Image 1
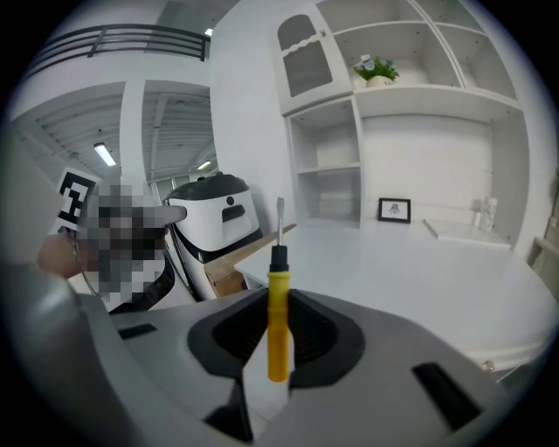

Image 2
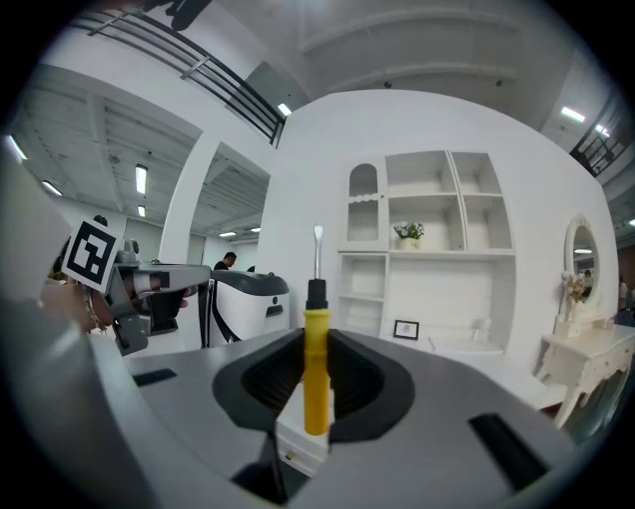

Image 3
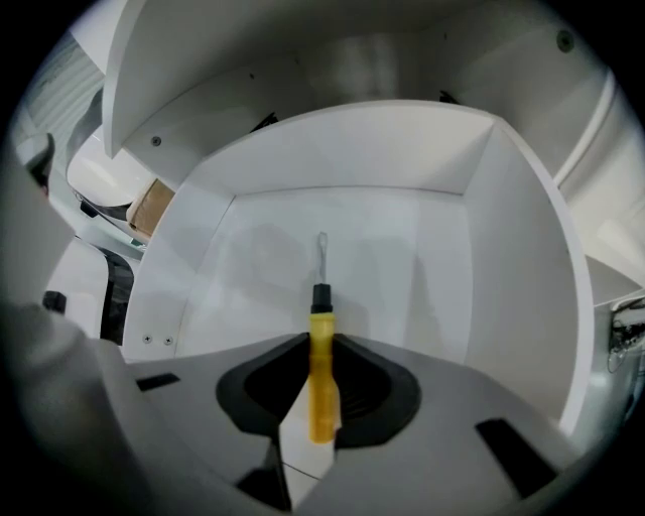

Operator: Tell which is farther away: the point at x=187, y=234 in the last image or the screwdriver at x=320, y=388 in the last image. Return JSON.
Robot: {"answer": "point at x=187, y=234 in the last image"}
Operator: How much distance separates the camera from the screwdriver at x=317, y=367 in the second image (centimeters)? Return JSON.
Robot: {"answer_cm": 9.8}
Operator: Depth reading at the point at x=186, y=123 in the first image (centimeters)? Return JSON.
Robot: {"answer_cm": 179.4}
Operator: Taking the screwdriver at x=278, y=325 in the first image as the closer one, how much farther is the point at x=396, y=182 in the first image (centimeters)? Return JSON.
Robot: {"answer_cm": 39.4}
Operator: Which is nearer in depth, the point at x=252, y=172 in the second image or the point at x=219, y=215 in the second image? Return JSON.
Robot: {"answer": "point at x=252, y=172 in the second image"}
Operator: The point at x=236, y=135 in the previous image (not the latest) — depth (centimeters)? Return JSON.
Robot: {"answer_cm": 131.4}
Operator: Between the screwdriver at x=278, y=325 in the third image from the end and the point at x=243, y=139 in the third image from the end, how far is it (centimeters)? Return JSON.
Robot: {"answer_cm": 121.9}
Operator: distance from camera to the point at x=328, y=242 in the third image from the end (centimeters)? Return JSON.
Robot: {"answer_cm": 43.1}
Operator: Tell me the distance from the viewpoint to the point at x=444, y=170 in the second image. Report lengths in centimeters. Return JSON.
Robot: {"answer_cm": 72.7}
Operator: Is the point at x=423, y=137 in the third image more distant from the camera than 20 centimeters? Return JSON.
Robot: {"answer": false}
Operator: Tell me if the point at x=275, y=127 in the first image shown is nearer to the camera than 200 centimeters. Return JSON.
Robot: {"answer": true}
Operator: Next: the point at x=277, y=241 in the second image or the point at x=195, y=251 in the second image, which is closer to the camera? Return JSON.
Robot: {"answer": "point at x=277, y=241 in the second image"}
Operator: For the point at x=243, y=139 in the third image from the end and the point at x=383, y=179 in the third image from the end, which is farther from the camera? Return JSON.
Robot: {"answer": "point at x=243, y=139 in the third image from the end"}
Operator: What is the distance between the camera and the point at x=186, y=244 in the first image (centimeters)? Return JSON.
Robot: {"answer_cm": 65.9}
